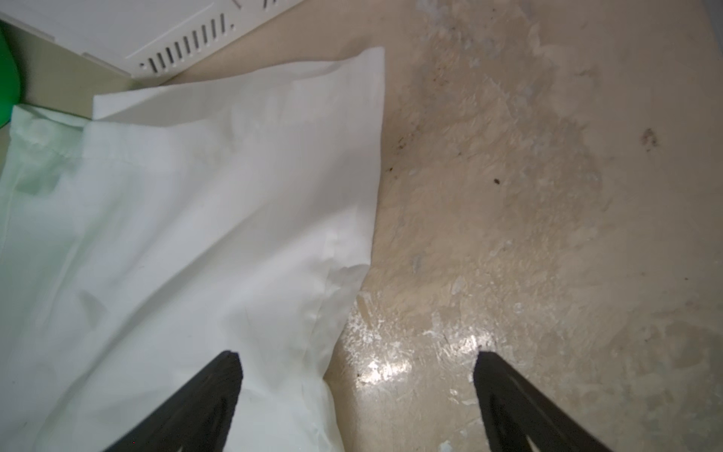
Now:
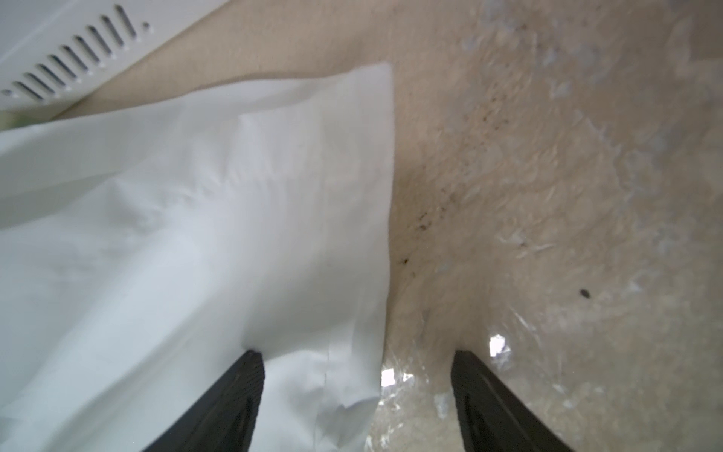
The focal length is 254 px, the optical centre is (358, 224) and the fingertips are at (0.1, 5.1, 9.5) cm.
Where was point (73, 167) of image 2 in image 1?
[178, 113]
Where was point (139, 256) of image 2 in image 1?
[228, 166]
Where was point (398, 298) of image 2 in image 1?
[385, 194]
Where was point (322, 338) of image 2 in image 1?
[335, 219]
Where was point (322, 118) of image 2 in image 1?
[342, 82]
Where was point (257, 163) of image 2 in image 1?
[302, 108]
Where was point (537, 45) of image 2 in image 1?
[461, 38]
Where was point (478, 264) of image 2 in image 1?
[434, 168]
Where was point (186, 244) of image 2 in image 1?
[256, 155]
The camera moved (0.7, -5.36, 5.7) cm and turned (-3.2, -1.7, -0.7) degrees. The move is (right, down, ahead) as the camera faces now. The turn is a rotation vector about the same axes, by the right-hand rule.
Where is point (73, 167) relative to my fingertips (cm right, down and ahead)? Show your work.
In image 1: (178, 113)
Lens distortion: small
Without the rotation = (178, 113) rotated by (3.2, 1.7, 0.7) degrees = (186, 96)
Disparity in x = 186 − 73 = 113 px
Pixels from centre = 186 − 358 = -172 px
Depth = (focal length × move right − pixels from centre × move ahead) ÷ disparity = (254 × 0.7 − (-172) × 5.7) ÷ 113 = (177.8 − (-980.4)) ÷ 113 = 1158.2 ÷ 113 = 10.2 cm
Right of the camera = (x − centre x) × depth ÷ focal length = (73 − 358) × 10.2 ÷ 254 = -11.4 cm
Down from the camera = (y − centre y) × depth ÷ focal length = (167 − 224) × 10.2 ÷ 254 = -2.3 cm
From the fingertips = (right, down, depth) − fingertips = (-11.4, -2.3, 10.2) − (0.1, 5.1, 9.5) = (-11.5, -7.4, 0.7) cm
Between the fingers? no
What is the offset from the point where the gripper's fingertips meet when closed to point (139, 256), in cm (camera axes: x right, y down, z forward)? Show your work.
In image 1: (228, 166)
Lens distortion: small, but non-square pixels can throw off triangulation
Depth ≈ 9.3 cm
Right of the camera = (x − centre x) × depth ÷ focal length = (139 − 358) × 9.3 ÷ 254 = -8.0 cm
Down from the camera = (y − centre y) × depth ÷ focal length = (256 − 224) × 9.3 ÷ 254 = 1.2 cm
From the fingertips = (right, down, depth) − fingertips = (-8.0, 1.2, 9.3) − (0.1, 5.1, 9.5) = (-8.1, -3.9, -0.2) cm
Between the fingers? no
